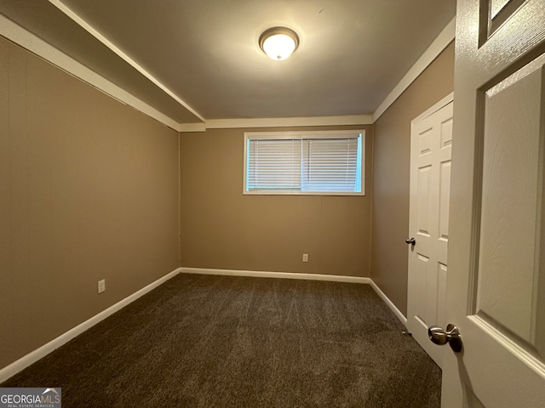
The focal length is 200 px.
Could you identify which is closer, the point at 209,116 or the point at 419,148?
the point at 419,148

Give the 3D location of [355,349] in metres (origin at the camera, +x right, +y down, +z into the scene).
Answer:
(0.68, 1.19, 1.66)

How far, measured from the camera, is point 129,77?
2018 millimetres

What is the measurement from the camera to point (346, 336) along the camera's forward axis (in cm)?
183

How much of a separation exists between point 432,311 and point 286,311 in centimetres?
131

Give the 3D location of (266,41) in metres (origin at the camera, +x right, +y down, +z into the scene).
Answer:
(-0.04, -1.22, 1.53)

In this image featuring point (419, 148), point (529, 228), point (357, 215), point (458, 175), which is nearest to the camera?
point (529, 228)

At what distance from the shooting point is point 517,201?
41 centimetres

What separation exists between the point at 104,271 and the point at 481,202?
2.80 metres

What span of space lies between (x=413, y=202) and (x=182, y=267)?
3.34m

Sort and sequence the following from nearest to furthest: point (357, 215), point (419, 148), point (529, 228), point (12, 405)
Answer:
point (529, 228)
point (12, 405)
point (419, 148)
point (357, 215)

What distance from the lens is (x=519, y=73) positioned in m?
0.41

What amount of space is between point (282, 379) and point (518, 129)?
1.71 metres

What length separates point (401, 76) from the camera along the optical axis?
2.01 metres

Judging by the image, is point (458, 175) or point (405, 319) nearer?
point (458, 175)

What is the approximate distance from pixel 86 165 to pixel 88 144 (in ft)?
0.63

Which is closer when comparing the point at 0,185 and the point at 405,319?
the point at 0,185

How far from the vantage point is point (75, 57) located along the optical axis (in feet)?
5.62

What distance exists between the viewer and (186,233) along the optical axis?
336 cm

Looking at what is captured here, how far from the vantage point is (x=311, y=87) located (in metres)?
2.23

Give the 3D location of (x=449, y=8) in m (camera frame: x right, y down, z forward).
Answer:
(1.13, -1.25, 1.29)

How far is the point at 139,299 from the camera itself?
2.46m

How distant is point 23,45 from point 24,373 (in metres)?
2.26
